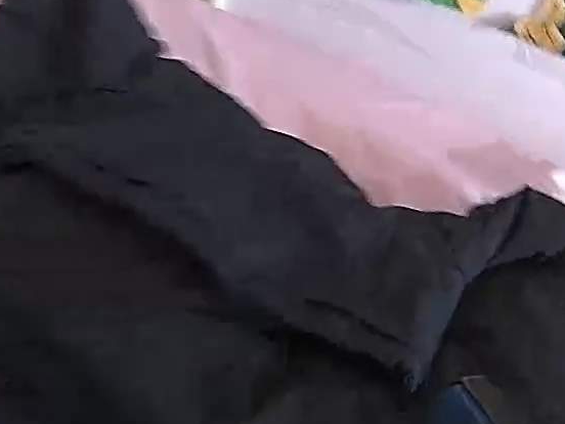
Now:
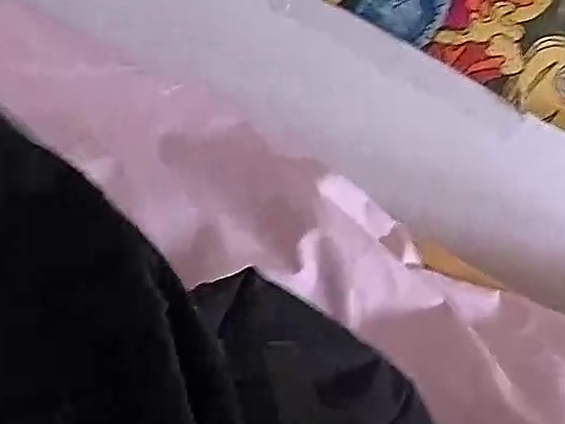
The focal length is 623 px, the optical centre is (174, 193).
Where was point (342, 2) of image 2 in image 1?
[561, 52]
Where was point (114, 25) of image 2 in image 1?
[406, 71]
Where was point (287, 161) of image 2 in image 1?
[531, 163]
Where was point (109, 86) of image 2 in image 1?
[415, 115]
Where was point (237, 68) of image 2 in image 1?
[493, 99]
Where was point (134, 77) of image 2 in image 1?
[429, 108]
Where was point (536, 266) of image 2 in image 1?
out of view
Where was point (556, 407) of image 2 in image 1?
out of view
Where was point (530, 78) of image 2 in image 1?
out of view
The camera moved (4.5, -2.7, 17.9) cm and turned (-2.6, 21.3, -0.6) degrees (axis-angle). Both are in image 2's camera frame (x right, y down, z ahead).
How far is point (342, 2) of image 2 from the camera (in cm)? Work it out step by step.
Match in image 1: (561, 52)
Lens distortion: too large to triangulate
Depth: about 34.5 cm
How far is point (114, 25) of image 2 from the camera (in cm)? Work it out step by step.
Match in image 1: (406, 71)
Lens distortion: too large to triangulate
Depth: about 39.7 cm
